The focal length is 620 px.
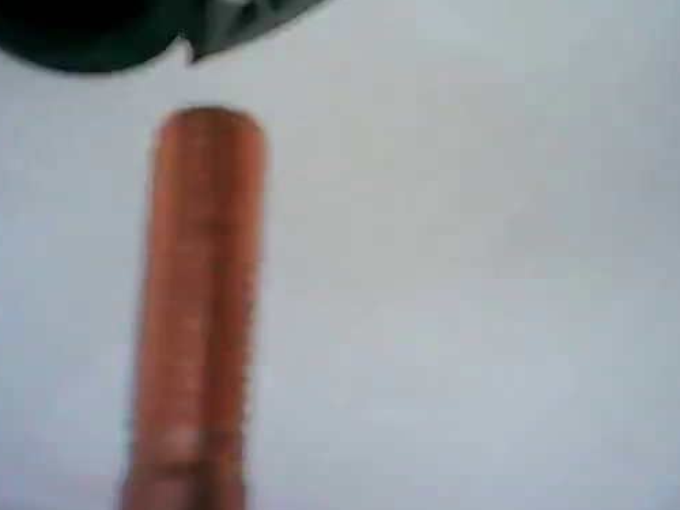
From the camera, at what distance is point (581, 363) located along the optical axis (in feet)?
0.689

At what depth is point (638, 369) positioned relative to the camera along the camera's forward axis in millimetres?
205

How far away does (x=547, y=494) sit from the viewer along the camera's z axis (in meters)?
0.192

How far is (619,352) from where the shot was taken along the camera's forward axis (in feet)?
0.685
